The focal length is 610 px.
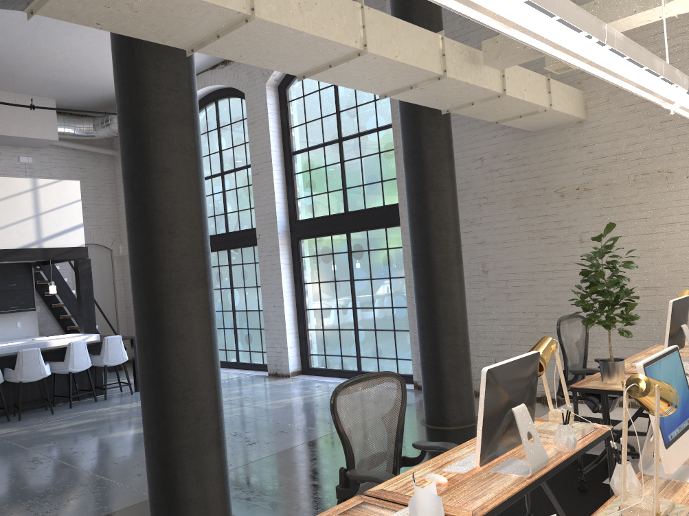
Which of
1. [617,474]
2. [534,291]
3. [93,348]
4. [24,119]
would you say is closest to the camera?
[617,474]

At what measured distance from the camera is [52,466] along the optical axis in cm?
581

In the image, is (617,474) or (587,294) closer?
(617,474)

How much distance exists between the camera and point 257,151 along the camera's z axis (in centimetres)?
1006

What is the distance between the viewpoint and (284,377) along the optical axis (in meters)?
9.77

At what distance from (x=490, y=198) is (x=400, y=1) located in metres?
2.43

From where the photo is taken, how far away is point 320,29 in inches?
139

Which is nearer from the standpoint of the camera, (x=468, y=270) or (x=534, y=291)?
(x=534, y=291)

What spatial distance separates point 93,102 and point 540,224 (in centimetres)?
951

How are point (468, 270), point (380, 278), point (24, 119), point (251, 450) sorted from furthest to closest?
point (24, 119) > point (380, 278) > point (468, 270) > point (251, 450)

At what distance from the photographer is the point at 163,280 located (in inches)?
150

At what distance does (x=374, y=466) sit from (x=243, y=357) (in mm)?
8110

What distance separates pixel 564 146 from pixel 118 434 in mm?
5881

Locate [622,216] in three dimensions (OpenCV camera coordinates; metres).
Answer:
(2.81, -0.42, 6.17)

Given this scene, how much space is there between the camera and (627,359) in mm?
4880

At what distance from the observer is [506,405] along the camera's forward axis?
256cm

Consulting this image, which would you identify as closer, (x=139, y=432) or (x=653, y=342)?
(x=653, y=342)

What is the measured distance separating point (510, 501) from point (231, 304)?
365 inches

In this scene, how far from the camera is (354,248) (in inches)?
359

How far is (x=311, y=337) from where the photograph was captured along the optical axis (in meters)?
9.83

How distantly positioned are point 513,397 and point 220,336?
9503 millimetres

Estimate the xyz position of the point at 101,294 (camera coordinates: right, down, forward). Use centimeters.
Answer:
(-524, 79, 1312)

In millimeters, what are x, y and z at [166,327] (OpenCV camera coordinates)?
(-1113, 436, 3803)
